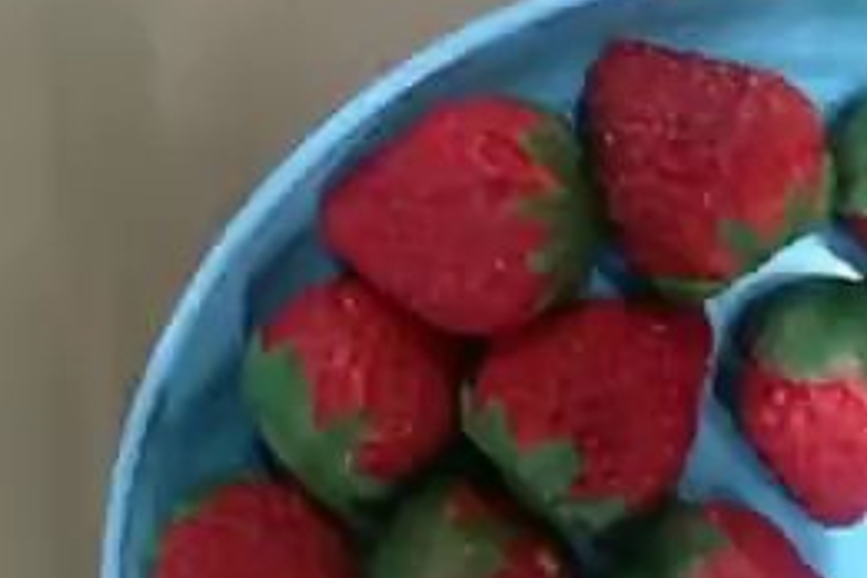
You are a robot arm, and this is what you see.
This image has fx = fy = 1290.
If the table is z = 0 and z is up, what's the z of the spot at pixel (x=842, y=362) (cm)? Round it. 3 cm
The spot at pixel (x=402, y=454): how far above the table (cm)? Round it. 3 cm
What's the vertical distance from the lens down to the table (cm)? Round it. 20 cm
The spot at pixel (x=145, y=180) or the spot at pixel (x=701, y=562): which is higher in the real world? The spot at pixel (x=701, y=562)
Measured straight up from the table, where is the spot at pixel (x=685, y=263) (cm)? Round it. 3 cm
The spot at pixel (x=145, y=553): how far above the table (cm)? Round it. 3 cm
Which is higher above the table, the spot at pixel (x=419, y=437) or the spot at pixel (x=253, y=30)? The spot at pixel (x=419, y=437)
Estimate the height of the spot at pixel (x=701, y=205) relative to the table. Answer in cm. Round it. 3 cm
